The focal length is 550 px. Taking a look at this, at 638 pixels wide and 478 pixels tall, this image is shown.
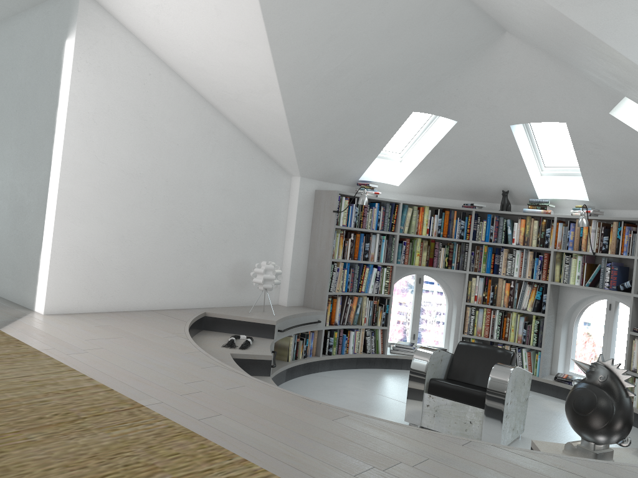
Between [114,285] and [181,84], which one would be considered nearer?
[114,285]

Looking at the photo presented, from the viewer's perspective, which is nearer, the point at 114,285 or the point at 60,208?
the point at 60,208

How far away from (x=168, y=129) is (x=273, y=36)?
1.52 m

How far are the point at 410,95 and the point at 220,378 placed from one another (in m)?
3.50

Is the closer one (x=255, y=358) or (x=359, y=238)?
(x=255, y=358)

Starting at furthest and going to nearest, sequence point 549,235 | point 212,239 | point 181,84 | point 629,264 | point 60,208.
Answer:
point 549,235, point 629,264, point 212,239, point 181,84, point 60,208

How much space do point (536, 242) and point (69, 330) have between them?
508 centimetres

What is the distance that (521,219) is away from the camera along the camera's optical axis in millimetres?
6606

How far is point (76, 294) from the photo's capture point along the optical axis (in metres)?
4.52

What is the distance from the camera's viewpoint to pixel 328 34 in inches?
168

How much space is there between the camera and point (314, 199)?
6451mm

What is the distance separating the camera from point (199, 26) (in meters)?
4.28

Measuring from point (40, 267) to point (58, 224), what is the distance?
15.4 inches

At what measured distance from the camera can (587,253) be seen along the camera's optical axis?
6058 millimetres

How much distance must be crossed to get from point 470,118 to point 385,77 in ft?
4.49

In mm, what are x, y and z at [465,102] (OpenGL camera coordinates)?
(1526, 1250, -5745)

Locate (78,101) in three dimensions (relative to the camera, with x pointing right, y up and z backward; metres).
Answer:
(-1.93, 0.97, -4.43)

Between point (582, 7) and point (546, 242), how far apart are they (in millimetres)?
4018

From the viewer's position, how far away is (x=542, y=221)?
646cm

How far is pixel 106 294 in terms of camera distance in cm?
472

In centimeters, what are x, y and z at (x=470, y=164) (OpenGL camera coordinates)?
(179, 69, -653)

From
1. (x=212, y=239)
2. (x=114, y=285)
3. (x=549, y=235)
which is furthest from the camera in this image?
(x=549, y=235)

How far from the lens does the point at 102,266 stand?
4.68 metres
